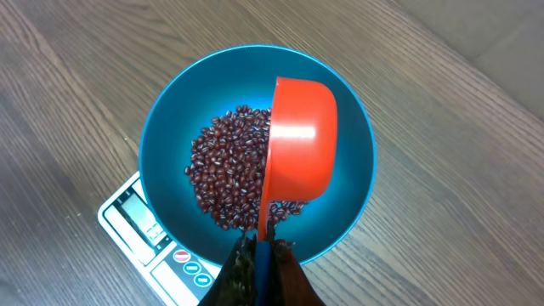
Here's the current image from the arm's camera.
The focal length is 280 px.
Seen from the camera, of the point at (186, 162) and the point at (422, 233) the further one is the point at (422, 233).
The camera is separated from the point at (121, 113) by 30.8 cm.
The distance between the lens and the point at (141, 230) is 25.8 cm.
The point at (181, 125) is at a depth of 23.5 cm.
